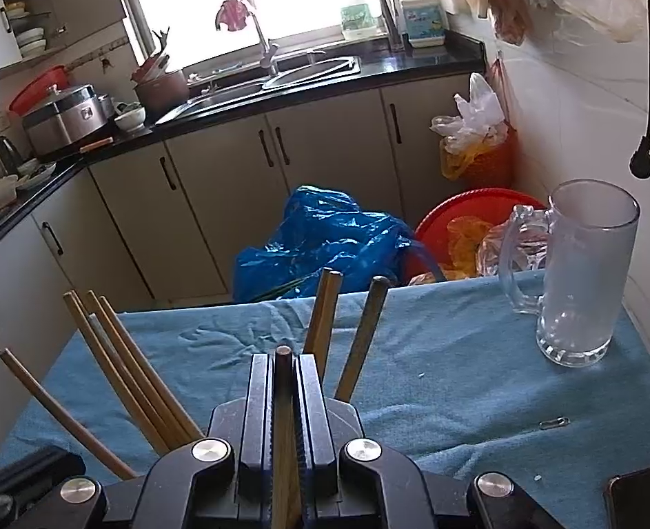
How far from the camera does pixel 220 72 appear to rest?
1.729m

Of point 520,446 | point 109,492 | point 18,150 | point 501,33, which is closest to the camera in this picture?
point 109,492

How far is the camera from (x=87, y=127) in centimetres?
134.4

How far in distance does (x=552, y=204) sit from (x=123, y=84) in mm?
1965

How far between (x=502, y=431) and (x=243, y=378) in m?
0.258

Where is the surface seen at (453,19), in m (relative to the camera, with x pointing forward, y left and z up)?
(1.299, -0.491, 0.872)

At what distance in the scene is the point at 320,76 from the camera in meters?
1.269

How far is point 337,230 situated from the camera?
78.2cm

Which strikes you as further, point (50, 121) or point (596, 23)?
point (50, 121)

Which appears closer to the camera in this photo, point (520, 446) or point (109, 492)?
point (109, 492)

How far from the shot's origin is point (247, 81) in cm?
162.6

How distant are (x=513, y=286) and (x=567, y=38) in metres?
0.513

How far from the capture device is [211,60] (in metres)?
1.747

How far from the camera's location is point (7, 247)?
98.4 centimetres

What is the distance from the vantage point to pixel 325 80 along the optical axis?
123.9 cm

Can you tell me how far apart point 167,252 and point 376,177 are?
0.861m

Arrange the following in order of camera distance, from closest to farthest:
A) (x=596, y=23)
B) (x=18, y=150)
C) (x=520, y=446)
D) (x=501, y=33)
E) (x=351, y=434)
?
(x=351, y=434)
(x=520, y=446)
(x=596, y=23)
(x=501, y=33)
(x=18, y=150)

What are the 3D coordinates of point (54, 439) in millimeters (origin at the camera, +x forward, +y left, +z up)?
(376, 299, -202)

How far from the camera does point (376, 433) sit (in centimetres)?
33.8

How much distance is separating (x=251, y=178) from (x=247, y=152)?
0.095 m

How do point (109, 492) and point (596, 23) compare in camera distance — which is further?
point (596, 23)

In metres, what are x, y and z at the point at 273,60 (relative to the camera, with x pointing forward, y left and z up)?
(1.549, 0.188, 0.817)

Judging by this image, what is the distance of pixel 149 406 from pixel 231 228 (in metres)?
1.347
